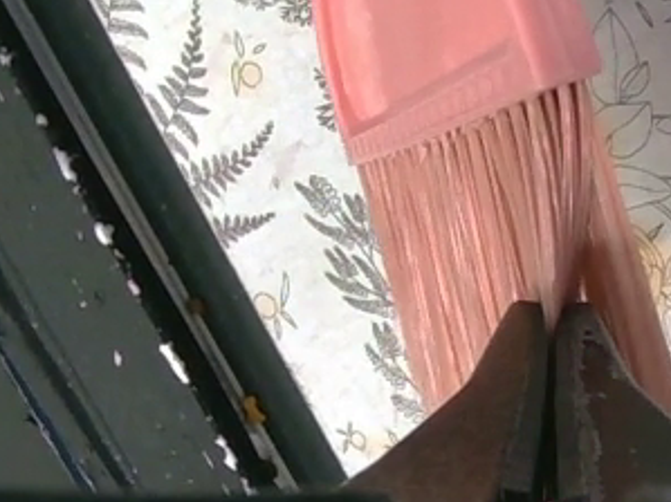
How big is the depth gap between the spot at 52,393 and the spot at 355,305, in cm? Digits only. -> 6.1
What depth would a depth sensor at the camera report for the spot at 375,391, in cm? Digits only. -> 31.4
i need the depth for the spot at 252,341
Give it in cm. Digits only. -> 33.4
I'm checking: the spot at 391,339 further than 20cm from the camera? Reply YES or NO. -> YES
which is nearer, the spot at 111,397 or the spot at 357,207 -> spot at 357,207
